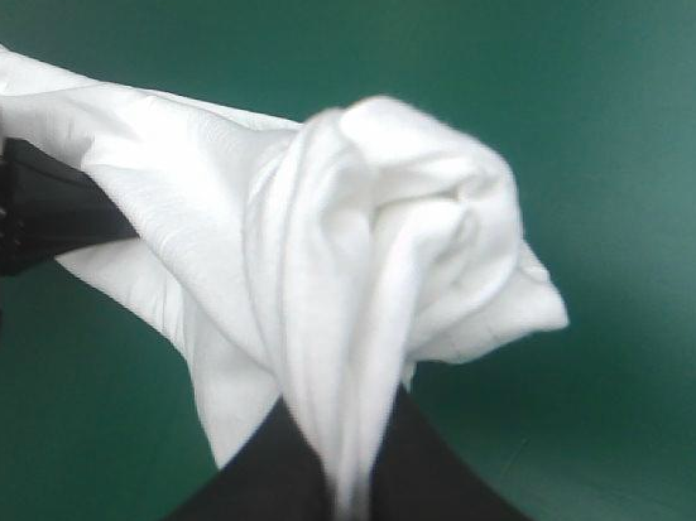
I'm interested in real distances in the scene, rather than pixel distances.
**Calculate the distance from the spot at pixel column 494, row 139 to the spot at pixel column 668, row 510.**
Somewhere around 14.5 cm.

**Assess if the spot at pixel column 595, row 404 is at a larger distance from the camera than the spot at pixel column 307, row 495. Return a boolean.**
true

**Distance of the spot at pixel column 695, row 196 from the lens?**
Maybe 21.7 cm.

**How far is the spot at pixel column 307, row 495 located from the spot at pixel column 537, row 474?**
Approximately 18.1 cm.

**In this picture, how far from the camera is the spot at pixel column 516, row 93?**
25.2 cm from the camera.

**What depth would a depth sensor at the camera report for the spot at pixel column 537, row 474?**
Roughly 23.3 cm from the viewpoint.

**Give the depth of the spot at pixel column 668, row 510 relative to the camera.**
21.1 cm.

